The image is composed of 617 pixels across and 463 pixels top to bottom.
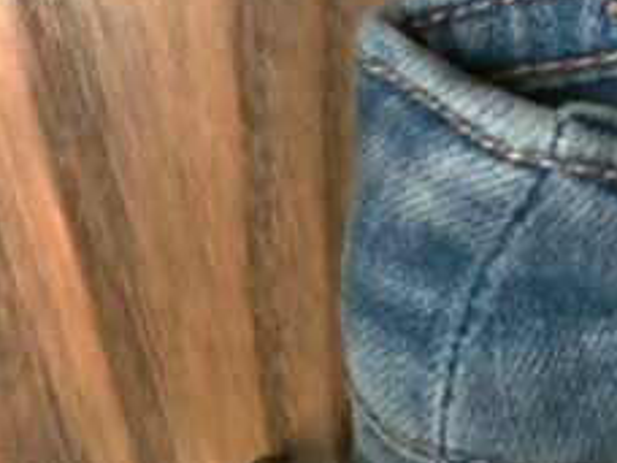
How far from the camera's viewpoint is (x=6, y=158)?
0.094 metres

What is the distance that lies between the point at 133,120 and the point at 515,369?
4.5 centimetres

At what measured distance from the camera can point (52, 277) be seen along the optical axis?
0.099 metres

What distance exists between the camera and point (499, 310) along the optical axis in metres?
0.074

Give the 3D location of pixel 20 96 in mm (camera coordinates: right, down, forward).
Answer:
(-28, -14, 91)

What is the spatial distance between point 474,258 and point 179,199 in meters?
0.034

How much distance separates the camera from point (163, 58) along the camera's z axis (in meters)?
0.088

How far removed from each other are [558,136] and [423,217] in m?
0.014

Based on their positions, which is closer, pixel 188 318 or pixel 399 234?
pixel 399 234

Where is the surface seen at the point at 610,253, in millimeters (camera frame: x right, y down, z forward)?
(26, 2, 72)

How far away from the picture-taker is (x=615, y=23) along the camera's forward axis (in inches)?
2.84

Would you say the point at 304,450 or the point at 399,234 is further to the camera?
the point at 304,450

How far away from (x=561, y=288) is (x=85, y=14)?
5.2 cm

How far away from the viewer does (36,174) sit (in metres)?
0.094

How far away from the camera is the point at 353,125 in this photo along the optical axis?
0.290 feet

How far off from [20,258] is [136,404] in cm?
2.1

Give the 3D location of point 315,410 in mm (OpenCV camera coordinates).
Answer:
(1, 20, 101)

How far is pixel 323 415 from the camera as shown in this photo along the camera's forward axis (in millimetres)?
101

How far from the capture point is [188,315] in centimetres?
9.8
